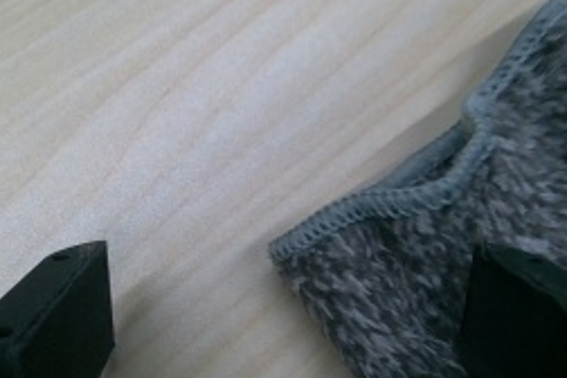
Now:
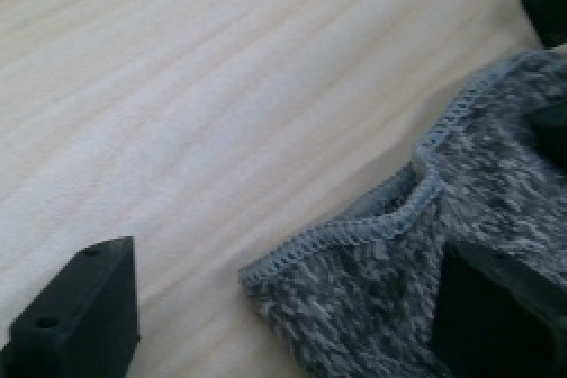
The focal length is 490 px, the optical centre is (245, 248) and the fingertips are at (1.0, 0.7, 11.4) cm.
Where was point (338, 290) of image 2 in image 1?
[376, 265]
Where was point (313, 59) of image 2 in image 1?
[353, 8]
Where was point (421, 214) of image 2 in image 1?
[472, 179]
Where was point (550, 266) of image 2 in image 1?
out of view
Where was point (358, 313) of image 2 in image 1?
[399, 291]
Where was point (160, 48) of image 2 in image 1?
[186, 10]
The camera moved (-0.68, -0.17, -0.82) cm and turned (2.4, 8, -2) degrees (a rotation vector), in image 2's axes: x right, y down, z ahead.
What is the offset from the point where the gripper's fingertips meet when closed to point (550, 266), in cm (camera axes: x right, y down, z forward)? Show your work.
In image 1: out of view, so can't triangulate
Depth by eye: about 10.8 cm
Right of the camera = (x - centre x) * depth / focal length = (550 - 245) * 10.8 / 490 = 6.7 cm
Down from the camera = (y - centre y) * depth / focal length = (266 - 248) * 10.8 / 490 = 0.4 cm
Offset = (right, down, depth) - fingertips = (6.7, 0.4, 10.8) - (1.0, 0.7, 11.4) = (5.7, -0.3, -0.6) cm
If I closed now, would that point be between the fingertips? no
